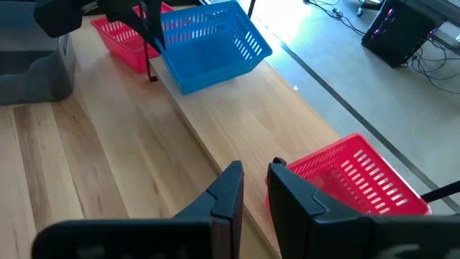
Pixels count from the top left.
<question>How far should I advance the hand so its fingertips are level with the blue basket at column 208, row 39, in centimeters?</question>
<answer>The blue basket at column 208, row 39: 36.4 centimeters.</answer>
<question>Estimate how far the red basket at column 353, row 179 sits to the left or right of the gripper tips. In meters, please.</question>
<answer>I'd say 0.147 meters to the right.</answer>
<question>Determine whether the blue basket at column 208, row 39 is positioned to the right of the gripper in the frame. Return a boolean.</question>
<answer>False</answer>
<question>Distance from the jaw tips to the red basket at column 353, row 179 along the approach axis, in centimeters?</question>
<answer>Roughly 17.2 centimeters ahead of the tips.</answer>
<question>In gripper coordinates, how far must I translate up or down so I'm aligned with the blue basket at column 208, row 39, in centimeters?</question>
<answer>Move the gripper 6.1 centimeters up.</answer>
